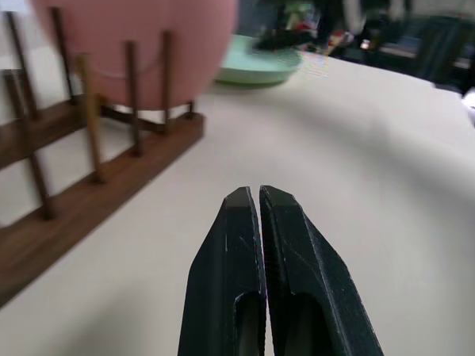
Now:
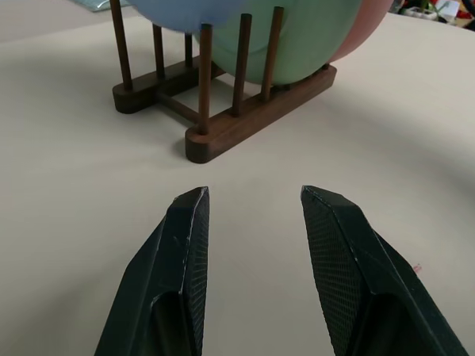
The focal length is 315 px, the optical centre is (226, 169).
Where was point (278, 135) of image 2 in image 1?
[132, 225]
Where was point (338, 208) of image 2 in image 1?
on the gripper
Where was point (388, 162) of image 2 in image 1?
hidden
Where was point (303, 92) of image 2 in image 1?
[165, 153]
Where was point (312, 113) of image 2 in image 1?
[181, 180]
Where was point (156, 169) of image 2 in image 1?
out of view
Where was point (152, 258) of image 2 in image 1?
on the gripper
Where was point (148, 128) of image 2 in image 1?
out of view
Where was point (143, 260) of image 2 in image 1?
on the gripper
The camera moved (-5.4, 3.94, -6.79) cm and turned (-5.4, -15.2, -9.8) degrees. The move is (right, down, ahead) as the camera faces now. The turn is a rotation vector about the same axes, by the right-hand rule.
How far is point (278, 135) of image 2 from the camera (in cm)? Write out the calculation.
Same point in image 1: (132, 225)
Lens distortion: small
Corrected for the turn = (132, 225) rotated by (5.4, 15.2, 9.8) degrees = (213, 184)
Disparity in x = 213 − 278 = -65 px
Pixels from centre = 213 − 226 = -13 px
Depth = (focal length × move right − pixels from centre × move ahead) / disparity = (315 × (-5.4) − (-13) × (-6.79)) / (-65) = (-1701 − 88.27) / (-65) = -1789.27 / (-65) = 27.5 cm
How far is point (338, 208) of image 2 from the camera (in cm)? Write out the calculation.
Same point in image 1: it moves with the camera, so can't triangulate
Depth ≈ 7.8 cm
